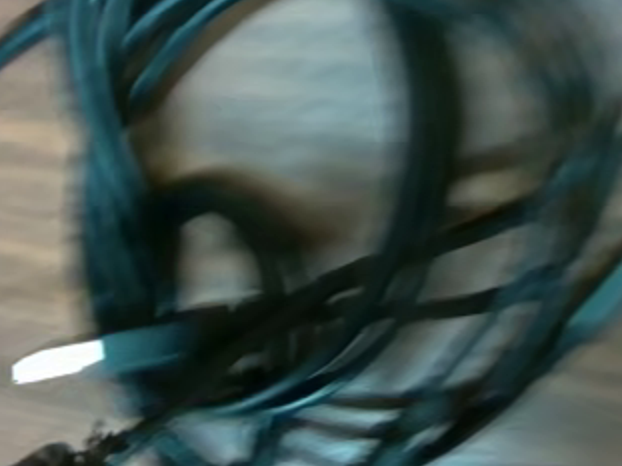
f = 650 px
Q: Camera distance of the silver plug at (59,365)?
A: 191 millimeters
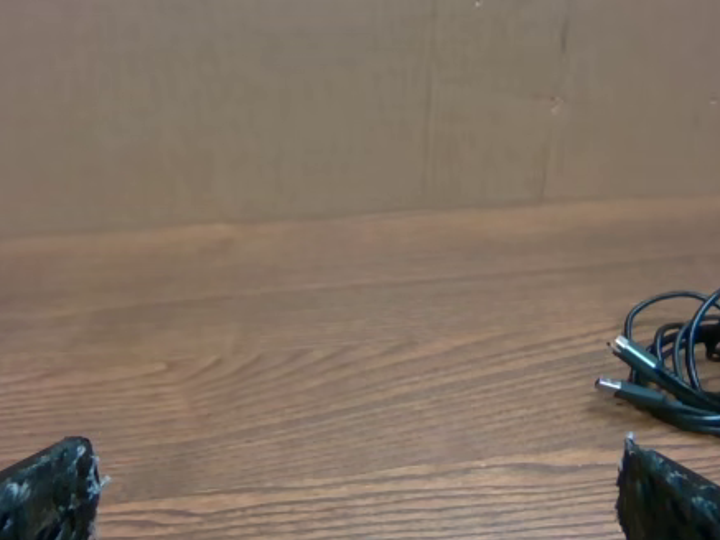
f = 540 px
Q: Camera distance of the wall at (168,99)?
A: 556 millimeters
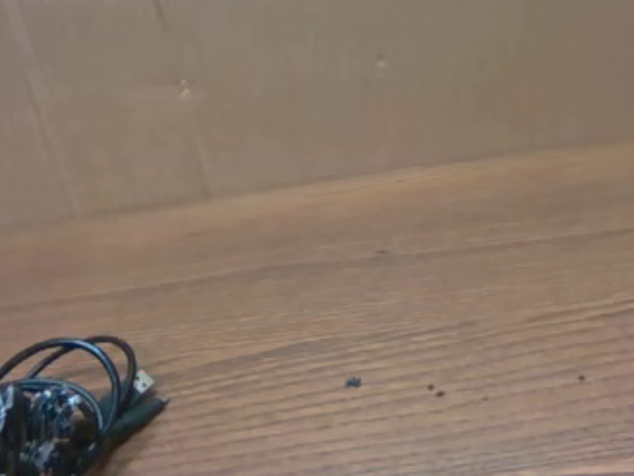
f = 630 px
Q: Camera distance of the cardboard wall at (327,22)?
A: 572 millimeters
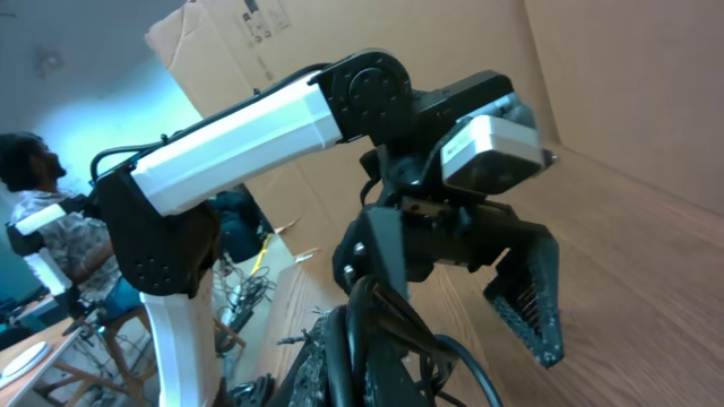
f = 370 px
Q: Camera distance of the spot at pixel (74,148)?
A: 3473 millimeters
